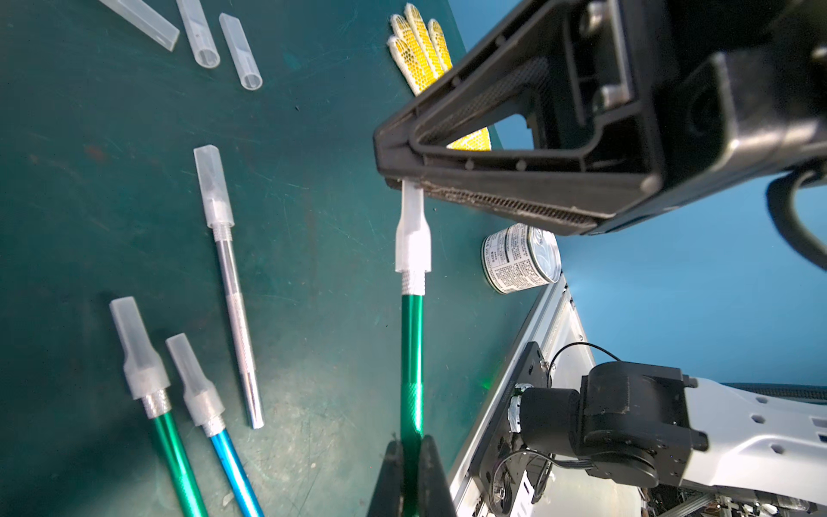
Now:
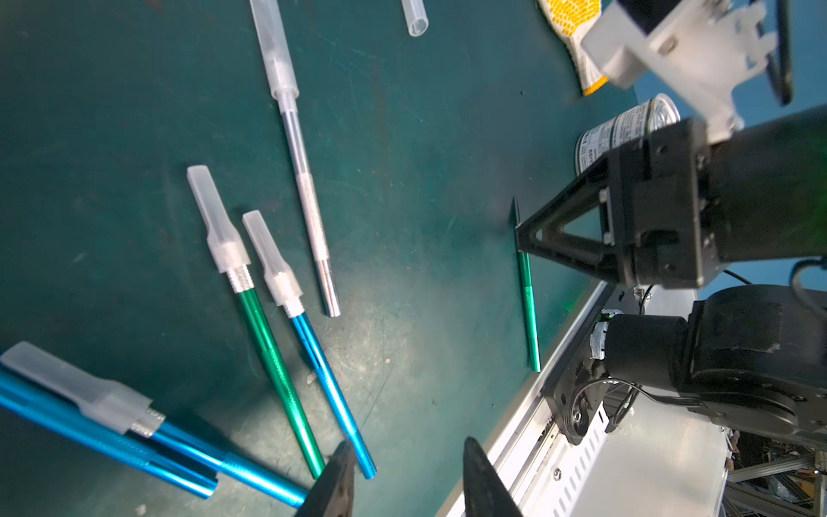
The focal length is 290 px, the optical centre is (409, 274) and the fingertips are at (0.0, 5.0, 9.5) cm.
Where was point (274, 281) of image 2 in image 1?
[194, 401]
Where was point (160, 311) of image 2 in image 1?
[54, 451]
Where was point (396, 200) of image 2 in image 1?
[325, 305]
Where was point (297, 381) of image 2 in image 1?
[212, 504]
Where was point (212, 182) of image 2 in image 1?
[137, 311]
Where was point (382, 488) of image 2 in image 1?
out of view
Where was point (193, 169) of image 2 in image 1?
[117, 301]
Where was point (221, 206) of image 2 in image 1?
[143, 333]
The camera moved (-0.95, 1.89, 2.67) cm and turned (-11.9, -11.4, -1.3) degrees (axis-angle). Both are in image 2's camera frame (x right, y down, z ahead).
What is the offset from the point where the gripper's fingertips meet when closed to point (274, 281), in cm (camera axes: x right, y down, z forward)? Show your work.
Same point in image 1: (194, 401)
Lens distortion: small, but non-square pixels can throw off triangulation
Estimated depth ≈ 13.1 cm
Right of the camera = (x - centre x) × depth / focal length = (274 - 409) × 13.1 / 290 = -6.1 cm
Down from the camera = (y - centre y) × depth / focal length = (281 - 274) × 13.1 / 290 = 0.3 cm
Offset = (right, down, depth) - fingertips = (-6.1, 0.3, 13.1) - (0.0, 5.0, 9.5) = (-6.1, -4.7, 3.6) cm
Would the fingertips close on that exact spot? no
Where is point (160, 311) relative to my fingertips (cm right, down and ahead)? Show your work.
Same point in image 1: (54, 451)
Lens distortion: small, but non-square pixels can throw off triangulation
Estimated depth ≈ 11.4 cm
Right of the camera = (x - centre x) × depth / focal length = (160 - 409) × 11.4 / 290 = -9.8 cm
Down from the camera = (y - centre y) × depth / focal length = (311 - 274) × 11.4 / 290 = 1.5 cm
Offset = (right, down, depth) - fingertips = (-9.8, 1.5, 11.4) - (0.0, 5.0, 9.5) = (-9.8, -3.5, 1.9) cm
Would the fingertips close on that exact spot? no
